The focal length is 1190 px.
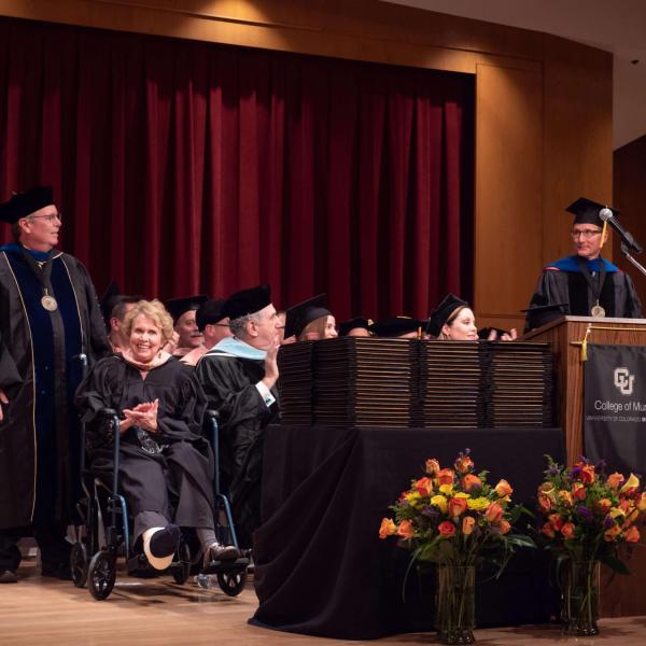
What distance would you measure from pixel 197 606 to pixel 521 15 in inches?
241

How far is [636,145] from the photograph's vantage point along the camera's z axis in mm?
14320

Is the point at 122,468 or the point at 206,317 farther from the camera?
the point at 206,317

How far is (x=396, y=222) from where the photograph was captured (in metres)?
9.89

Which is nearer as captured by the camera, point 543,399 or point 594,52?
point 543,399

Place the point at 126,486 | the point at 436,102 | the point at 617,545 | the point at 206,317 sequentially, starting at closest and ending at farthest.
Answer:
the point at 617,545 → the point at 126,486 → the point at 206,317 → the point at 436,102

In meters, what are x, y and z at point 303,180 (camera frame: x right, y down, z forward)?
(-0.16, -1.15, 9.57)

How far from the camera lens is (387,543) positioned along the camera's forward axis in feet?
13.0

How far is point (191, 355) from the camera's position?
6.71 m

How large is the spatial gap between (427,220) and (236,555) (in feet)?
17.9

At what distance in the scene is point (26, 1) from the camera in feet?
27.4

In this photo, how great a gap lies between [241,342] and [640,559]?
2464 mm

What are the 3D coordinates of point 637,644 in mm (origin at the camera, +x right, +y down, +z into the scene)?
(1020, 1041, 3846)

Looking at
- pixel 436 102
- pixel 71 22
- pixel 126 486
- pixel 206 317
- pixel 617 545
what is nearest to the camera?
pixel 617 545

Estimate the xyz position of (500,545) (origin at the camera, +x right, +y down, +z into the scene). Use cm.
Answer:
(59, 74, 394)

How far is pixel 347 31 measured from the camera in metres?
9.53

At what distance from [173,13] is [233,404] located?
162 inches

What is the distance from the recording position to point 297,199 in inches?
376

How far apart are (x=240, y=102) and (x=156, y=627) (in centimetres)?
581

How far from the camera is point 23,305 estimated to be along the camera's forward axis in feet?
19.7

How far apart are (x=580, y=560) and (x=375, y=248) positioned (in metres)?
5.99

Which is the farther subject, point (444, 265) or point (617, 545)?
point (444, 265)

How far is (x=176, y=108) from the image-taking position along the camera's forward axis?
906cm
